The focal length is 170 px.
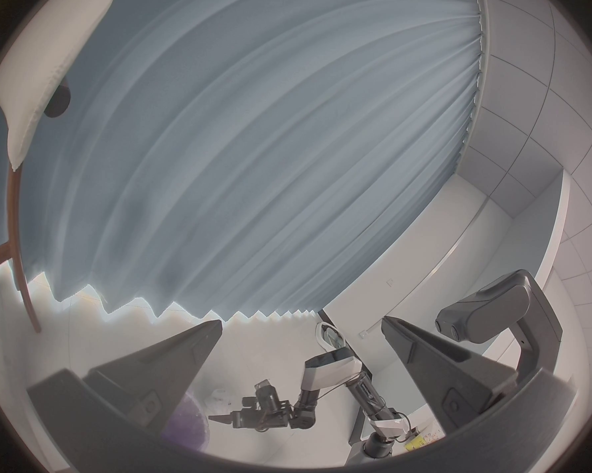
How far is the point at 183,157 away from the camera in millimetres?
325

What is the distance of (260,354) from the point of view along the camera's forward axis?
91.6 centimetres

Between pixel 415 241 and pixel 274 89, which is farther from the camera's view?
pixel 415 241

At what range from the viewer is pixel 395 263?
1898 millimetres

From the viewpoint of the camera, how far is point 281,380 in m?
0.844

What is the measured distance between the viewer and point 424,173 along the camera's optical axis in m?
1.081

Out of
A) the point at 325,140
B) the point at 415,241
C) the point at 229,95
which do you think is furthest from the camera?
the point at 415,241

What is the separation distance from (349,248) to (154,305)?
119.3 cm

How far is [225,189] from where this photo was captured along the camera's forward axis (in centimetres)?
50.2

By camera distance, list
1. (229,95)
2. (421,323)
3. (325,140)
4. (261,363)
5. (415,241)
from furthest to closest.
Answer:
(415,241)
(421,323)
(261,363)
(325,140)
(229,95)

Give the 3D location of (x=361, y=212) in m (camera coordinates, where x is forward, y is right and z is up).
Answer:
(0.924, 0.370, 0.136)

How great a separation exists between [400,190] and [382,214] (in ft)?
0.668

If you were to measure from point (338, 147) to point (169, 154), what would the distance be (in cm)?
53.3

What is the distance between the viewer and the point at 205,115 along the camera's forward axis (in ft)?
1.017

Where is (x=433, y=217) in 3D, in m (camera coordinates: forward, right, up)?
(1.774, 1.716, 0.240)

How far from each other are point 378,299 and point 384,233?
925mm

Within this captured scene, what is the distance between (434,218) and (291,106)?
2.208 meters

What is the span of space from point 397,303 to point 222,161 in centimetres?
216.8

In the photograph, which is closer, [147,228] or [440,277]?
[147,228]

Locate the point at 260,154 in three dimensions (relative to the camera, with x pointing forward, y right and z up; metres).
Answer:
(0.486, -0.108, 0.250)

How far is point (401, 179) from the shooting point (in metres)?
0.928

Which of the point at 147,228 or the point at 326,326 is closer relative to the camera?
the point at 147,228

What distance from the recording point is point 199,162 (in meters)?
0.327
